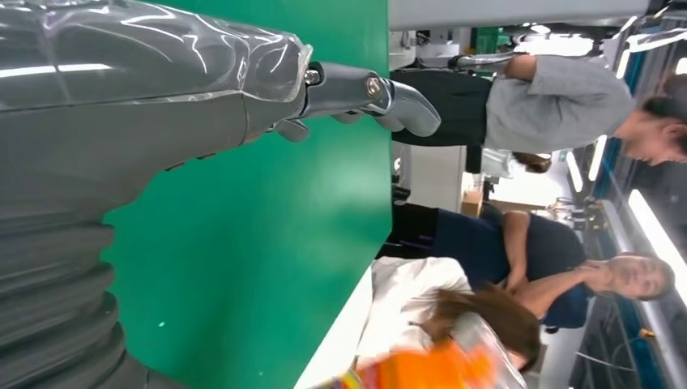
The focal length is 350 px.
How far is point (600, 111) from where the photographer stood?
0.92 m

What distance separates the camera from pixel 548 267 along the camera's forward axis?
1.18 m

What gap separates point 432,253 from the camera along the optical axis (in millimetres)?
1296

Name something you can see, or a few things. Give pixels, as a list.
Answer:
- orange bottle (433, 369)
